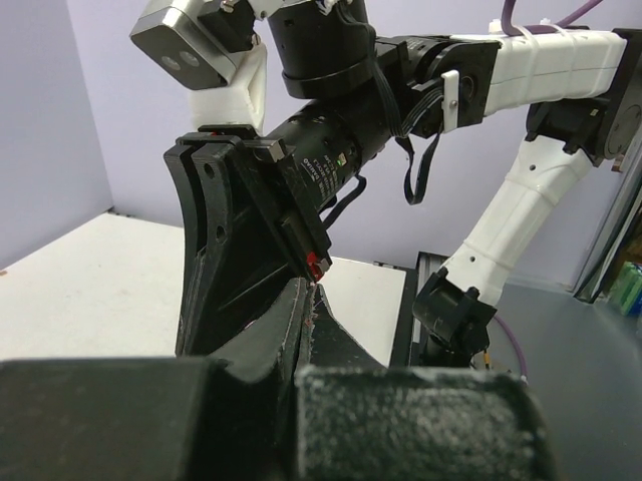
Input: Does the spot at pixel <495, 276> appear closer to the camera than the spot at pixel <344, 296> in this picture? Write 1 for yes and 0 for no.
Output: 1
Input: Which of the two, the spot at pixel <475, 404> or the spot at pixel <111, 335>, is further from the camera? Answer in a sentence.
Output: It's the spot at pixel <111, 335>.
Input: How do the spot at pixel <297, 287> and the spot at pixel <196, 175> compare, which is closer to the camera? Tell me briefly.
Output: The spot at pixel <297, 287>, by the look of it.
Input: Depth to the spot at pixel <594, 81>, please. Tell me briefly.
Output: About 35.6 cm from the camera.
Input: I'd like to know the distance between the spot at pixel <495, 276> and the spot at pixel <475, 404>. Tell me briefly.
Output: Close to 45.2 cm.
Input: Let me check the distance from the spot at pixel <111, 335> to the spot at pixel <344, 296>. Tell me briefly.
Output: Approximately 37.3 cm.
